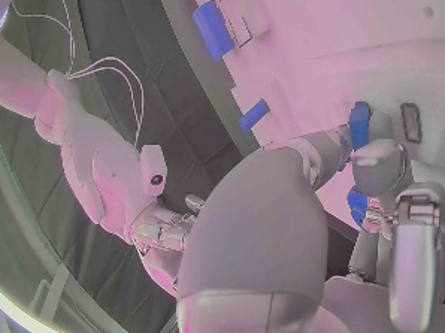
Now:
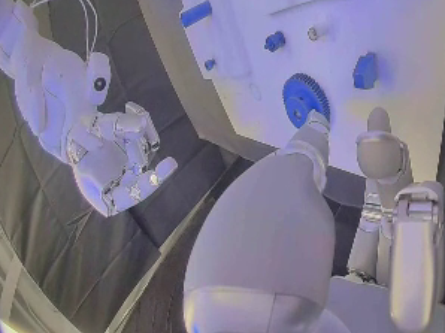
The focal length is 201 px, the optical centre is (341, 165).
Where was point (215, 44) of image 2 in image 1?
[274, 133]
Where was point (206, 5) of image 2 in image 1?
[263, 105]
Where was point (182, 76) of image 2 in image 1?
[235, 127]
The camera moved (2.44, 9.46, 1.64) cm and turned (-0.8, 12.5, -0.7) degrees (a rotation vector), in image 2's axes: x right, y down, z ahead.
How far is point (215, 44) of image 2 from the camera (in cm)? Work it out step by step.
Match in image 1: (274, 133)
Lens distortion: too large to triangulate
Estimated depth ≈ 23.0 cm
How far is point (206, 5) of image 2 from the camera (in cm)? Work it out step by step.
Match in image 1: (263, 105)
Lens distortion: too large to triangulate
Estimated depth ≈ 18.5 cm
